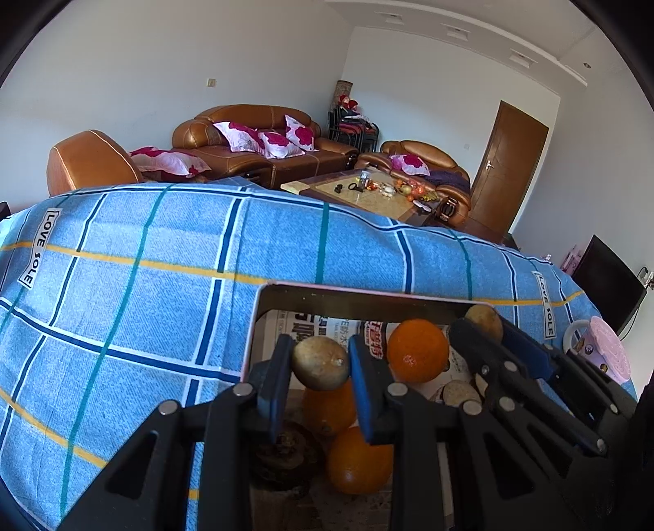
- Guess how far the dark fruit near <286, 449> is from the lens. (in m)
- I'd say 0.095 m.
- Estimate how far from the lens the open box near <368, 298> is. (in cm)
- 16.9 cm.
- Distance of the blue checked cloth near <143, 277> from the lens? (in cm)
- The depth is 16.7 cm.
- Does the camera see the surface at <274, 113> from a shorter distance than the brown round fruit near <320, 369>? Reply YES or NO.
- NO
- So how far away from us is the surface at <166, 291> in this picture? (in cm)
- 17.0 cm from the camera.
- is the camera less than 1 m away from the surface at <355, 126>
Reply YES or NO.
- NO
